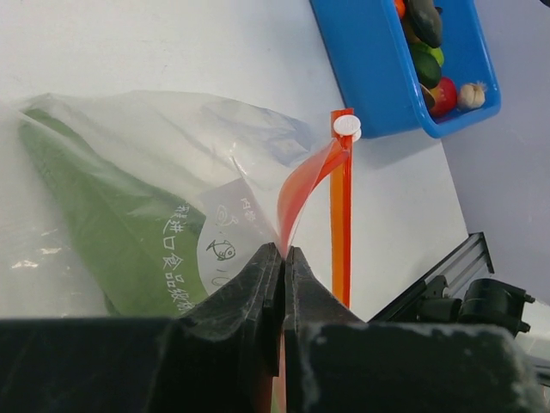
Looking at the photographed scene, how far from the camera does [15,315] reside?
10.53 inches

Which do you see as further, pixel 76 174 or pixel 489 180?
pixel 489 180

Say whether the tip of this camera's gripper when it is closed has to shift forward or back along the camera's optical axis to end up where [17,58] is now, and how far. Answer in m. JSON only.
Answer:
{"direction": "forward", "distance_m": 0.151}

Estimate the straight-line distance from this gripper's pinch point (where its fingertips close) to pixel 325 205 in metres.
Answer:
0.343

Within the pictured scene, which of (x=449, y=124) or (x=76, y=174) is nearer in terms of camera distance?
(x=76, y=174)

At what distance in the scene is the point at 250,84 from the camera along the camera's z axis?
1.452 ft

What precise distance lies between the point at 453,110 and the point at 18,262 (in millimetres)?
649

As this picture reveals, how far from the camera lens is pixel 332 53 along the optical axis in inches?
20.95

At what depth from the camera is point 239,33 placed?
445mm

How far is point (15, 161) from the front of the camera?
0.285m

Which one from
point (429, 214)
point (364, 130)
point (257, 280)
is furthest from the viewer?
point (429, 214)

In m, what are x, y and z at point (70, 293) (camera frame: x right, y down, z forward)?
(-0.153, 0.065, 0.285)

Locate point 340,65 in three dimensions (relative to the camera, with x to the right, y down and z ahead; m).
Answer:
(0.093, -0.199, 0.524)

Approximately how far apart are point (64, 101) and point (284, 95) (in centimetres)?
25.1

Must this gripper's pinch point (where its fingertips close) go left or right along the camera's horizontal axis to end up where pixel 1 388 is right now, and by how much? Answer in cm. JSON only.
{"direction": "left", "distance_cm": 2.7}

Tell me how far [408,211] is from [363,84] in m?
0.229

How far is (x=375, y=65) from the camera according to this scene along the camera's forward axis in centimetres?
47.5

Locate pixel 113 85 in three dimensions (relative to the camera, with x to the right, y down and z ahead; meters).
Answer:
(-0.145, -0.108, 0.342)

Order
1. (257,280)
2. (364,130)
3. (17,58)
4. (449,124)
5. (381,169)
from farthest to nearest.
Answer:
(381,169) > (364,130) > (449,124) > (17,58) > (257,280)

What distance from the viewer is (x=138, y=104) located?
0.340m

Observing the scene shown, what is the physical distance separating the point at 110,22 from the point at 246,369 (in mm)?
378

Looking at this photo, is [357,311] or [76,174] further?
[357,311]

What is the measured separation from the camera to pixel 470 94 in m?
0.612

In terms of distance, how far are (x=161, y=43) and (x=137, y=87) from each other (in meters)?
0.059

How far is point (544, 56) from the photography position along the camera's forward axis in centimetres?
63.3

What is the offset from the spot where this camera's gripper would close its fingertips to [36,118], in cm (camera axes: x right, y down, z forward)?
(-18.5, -8.5, 14.4)

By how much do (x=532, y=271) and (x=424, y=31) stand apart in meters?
0.527
